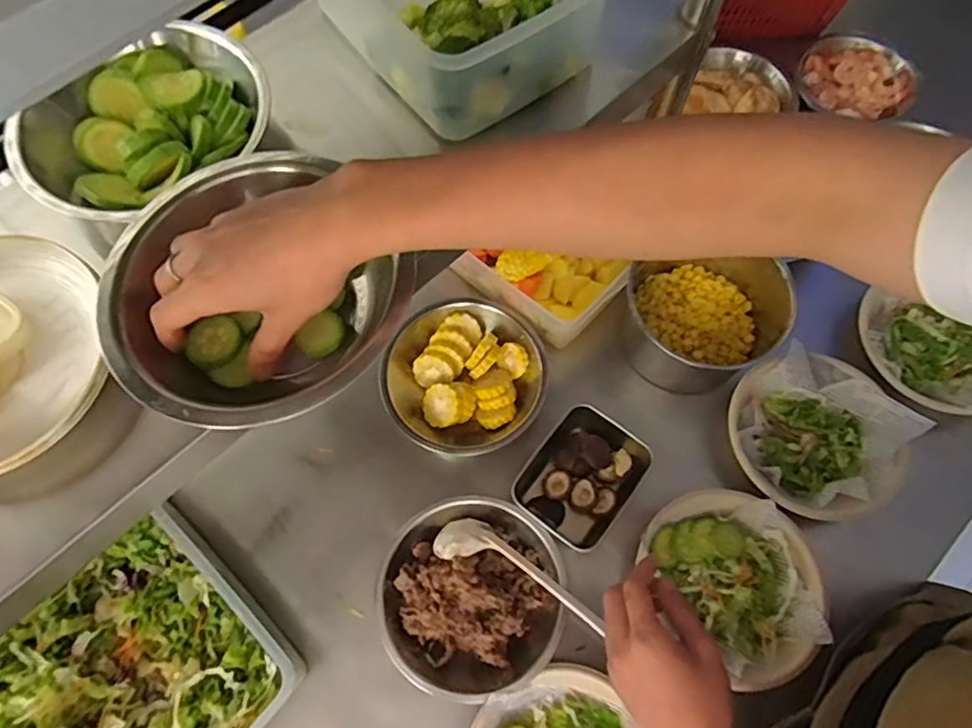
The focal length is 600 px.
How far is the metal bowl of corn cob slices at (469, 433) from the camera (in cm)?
72.6
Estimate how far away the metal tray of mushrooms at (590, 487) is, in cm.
67.9
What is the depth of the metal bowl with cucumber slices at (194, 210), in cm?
41.5
